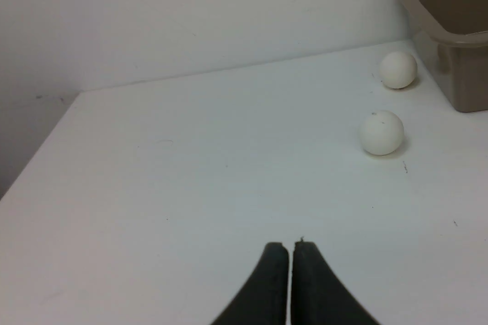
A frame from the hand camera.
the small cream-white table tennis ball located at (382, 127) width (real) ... 3.8cm.
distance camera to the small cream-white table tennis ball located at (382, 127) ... 35.6cm.
